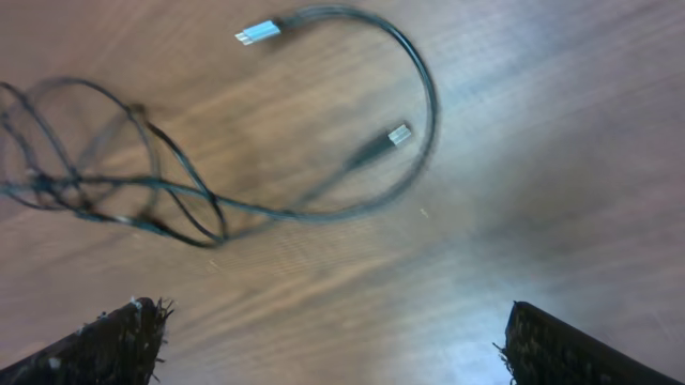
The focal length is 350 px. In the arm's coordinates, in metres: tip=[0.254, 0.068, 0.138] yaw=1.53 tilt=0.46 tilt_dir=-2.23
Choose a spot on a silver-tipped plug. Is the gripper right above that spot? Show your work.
Silver-tipped plug: at (264, 30)
Spot straight below the gripper: (425, 209)
Offset right in the picture ~ -0.120 m
Offset up in the picture ~ 0.124 m
Picture right, in the arm's axes = (cos(yaw), sin(yaw)) = (cos(1.53), sin(1.53)) = (0.041, 0.999)
Picture up, in the arm's axes = (-sin(yaw), cos(yaw)) = (-0.999, 0.041)
Move = offset right * picture right + offset up * picture up = -0.120 * (0.041, 0.999) + 0.124 * (-0.999, 0.041) = (-0.129, -0.115) m
New position = tip + move = (0.254, 0.068) + (-0.129, -0.115) = (0.125, -0.047) m
Length of the move = sqrt((-0.129)**2 + (-0.115)**2) = 0.173 m
Lined up (within 0.02 m)? 0.173 >= 0.02, so no
